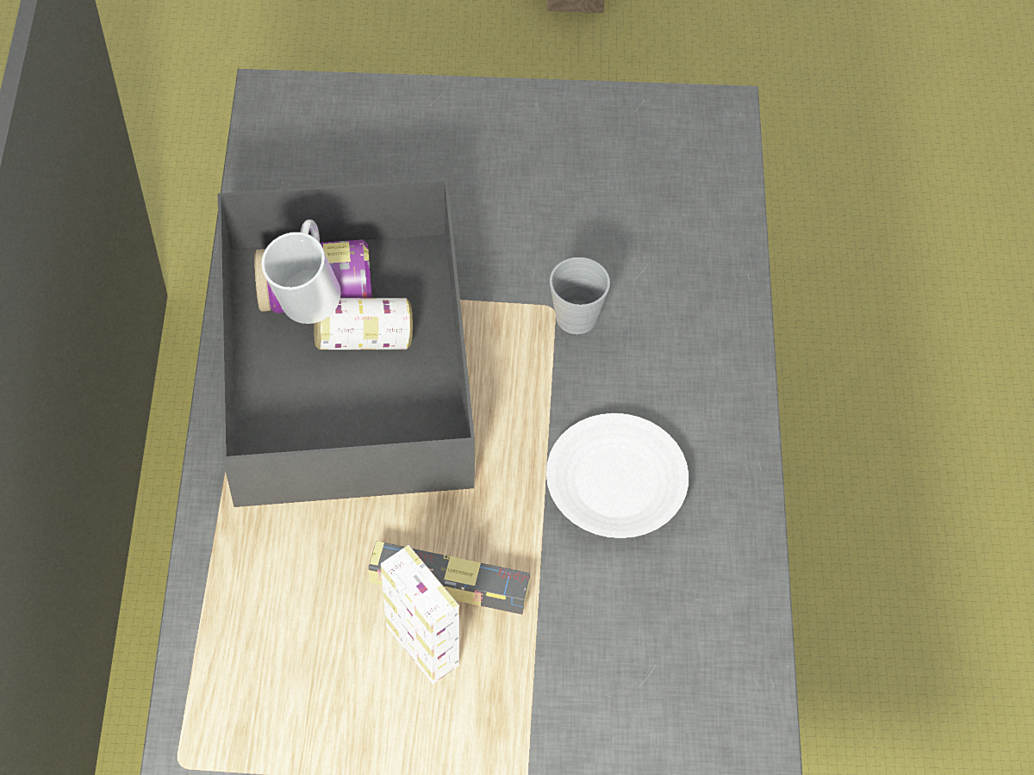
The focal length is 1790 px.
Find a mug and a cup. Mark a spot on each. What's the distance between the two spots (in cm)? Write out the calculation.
Mug: pixel (297, 269), depth ≈ 230.1 cm
Cup: pixel (578, 294), depth ≈ 239.1 cm
Gap across the image ≈ 36.4 cm
Depth gap = 239.1 − 230.1 = 9.0 cm
Straight-line distance = √(gap across the image² + depth gap²) = √(36.4² + 9.0²) = 37.5 cm
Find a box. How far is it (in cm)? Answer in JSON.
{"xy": [464, 579], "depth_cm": 213.6}
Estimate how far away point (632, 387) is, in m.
2.336
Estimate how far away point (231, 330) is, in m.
2.342
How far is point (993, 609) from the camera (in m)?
2.848
